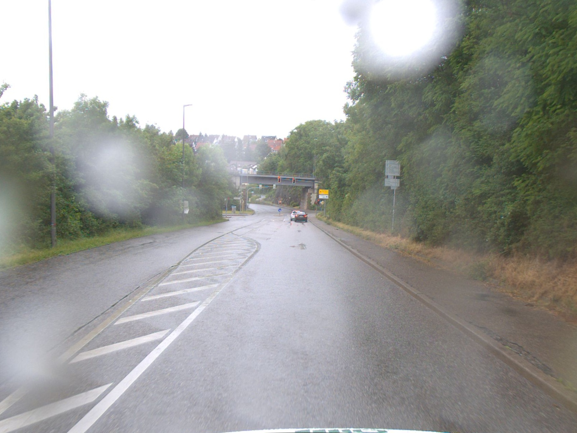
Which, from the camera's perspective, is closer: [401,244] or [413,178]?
[413,178]

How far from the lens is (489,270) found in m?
14.0

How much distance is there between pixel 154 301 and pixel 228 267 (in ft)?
19.8

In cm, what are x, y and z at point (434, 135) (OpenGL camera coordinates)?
(498, 263, -1968)

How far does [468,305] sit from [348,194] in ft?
181

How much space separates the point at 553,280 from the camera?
10810mm

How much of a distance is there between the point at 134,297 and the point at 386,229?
2590 centimetres

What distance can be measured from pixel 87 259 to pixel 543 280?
43.2ft

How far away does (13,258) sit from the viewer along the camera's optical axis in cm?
1708

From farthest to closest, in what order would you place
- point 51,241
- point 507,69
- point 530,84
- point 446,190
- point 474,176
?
point 51,241 → point 446,190 → point 474,176 → point 507,69 → point 530,84

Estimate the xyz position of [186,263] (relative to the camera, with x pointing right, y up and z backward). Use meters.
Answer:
(-2.91, -1.30, -16.90)

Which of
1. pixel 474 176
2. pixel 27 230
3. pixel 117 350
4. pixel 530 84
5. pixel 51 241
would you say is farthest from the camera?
pixel 27 230

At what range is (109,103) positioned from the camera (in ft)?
106

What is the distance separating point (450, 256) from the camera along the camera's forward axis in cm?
1791

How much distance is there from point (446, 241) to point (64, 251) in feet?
42.0

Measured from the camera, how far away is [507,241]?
1403 centimetres

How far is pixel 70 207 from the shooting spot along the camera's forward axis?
82.5 ft

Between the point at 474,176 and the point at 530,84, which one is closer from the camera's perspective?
the point at 530,84

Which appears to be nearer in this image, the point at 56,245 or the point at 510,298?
the point at 510,298

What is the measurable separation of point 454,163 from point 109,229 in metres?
20.9

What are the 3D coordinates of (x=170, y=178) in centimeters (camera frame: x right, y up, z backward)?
(-937, 288, -4655)

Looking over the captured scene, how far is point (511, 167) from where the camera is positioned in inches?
532

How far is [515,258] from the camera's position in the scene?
13673 mm
